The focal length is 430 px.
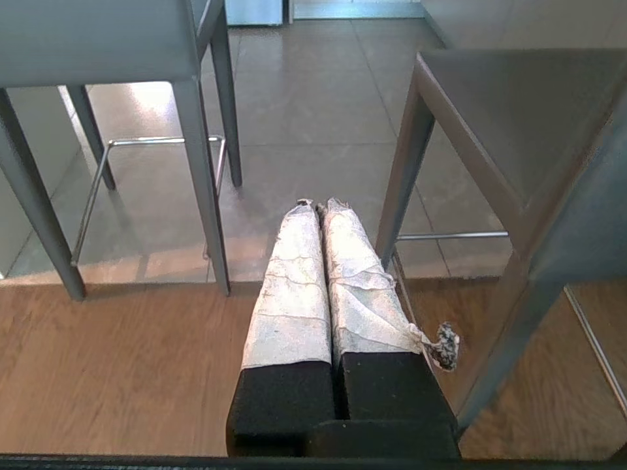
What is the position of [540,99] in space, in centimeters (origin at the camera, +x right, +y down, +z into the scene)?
(27.8, -16.7, 54.2)

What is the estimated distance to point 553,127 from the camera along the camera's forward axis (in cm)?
49.5

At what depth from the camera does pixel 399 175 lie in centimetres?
77.1

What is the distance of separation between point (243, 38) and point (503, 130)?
1937 mm

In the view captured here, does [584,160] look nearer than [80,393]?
Yes

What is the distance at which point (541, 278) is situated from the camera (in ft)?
1.268

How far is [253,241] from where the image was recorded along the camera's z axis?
3.718 feet

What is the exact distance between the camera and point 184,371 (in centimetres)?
85.7

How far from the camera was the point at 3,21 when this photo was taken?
54.0 centimetres

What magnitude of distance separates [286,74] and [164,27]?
135.5 centimetres

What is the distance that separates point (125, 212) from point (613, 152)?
115.8cm

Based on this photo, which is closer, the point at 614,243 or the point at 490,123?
the point at 614,243

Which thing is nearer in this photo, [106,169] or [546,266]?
[546,266]

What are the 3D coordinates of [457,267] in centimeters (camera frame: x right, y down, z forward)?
(36.2, 8.4, 110.3)

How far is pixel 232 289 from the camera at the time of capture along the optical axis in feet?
3.328

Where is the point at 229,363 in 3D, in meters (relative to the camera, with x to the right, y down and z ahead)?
(-0.179, 0.273, 0.880)

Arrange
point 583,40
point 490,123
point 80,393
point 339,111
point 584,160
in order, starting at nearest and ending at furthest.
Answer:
1. point 584,160
2. point 490,123
3. point 80,393
4. point 583,40
5. point 339,111

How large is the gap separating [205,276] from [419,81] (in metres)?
0.670

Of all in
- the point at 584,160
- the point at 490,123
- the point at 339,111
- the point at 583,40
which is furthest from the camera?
the point at 339,111

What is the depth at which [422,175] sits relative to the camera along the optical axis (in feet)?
4.470

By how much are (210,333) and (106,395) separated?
242 mm

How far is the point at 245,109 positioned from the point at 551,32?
3.332 ft

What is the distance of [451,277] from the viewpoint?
42.43 inches
